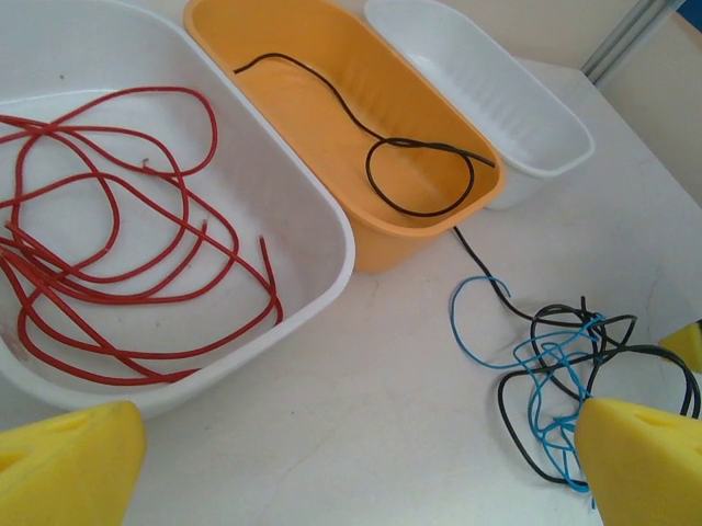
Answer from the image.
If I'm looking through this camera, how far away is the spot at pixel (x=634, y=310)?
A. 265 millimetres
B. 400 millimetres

B. 400 millimetres

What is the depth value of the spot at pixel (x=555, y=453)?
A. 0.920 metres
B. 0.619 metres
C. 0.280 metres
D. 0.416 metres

C. 0.280 metres

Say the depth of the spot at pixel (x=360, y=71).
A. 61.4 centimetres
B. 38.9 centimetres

B. 38.9 centimetres

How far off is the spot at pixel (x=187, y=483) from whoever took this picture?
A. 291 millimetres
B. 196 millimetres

B. 196 millimetres

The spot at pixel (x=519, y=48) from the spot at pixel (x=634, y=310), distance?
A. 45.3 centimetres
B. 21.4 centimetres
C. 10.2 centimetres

A. 45.3 centimetres

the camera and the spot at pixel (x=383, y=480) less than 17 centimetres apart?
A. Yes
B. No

B. No

